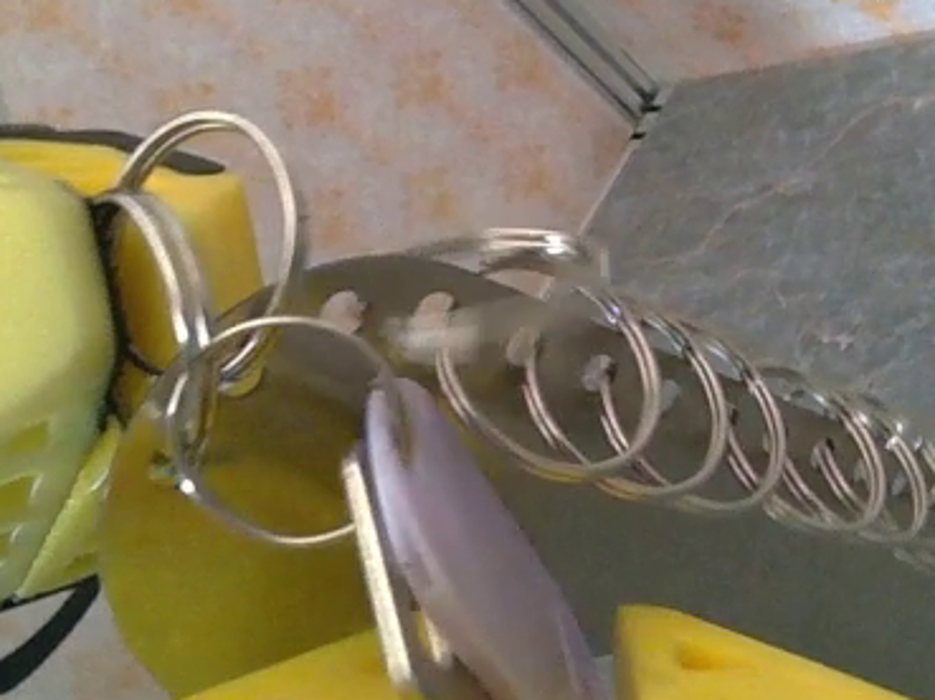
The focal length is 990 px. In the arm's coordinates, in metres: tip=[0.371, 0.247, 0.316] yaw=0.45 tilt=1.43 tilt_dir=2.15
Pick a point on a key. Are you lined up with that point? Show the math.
Key: pixel (477, 604)
Spot straight below the gripper: (553, 651)
Gap right in the picture ≈ 0.015 m (measured in the arm's xy plane; from this camera angle, the point appears left of the landing spot)
Gap up in the picture ≈ -0.014 m (measured in the arm's xy plane; from this camera angle, the point appears above the landing spot)
Picture right, in the arm's axes = (cos(yaw), sin(yaw)) = (cos(0.45), sin(0.45)) = (0.900, 0.435)
Picture up, in the arm's axes = (-sin(yaw), cos(yaw)) = (-0.435, 0.900)
Move = gap right · picture right + gap up · picture up = 0.015 · (0.900, 0.435) + (-0.014) · (-0.435, 0.900) = (0.020, -0.006) m
Goal = tip + move = (0.371, 0.247) + (0.020, -0.006) = (0.391, 0.241) m
Distance to move = √(0.020² + (-0.006)²) = 0.021 m
Lined up (within 0.02 m)? 0.021 ≥ 0.02, so no
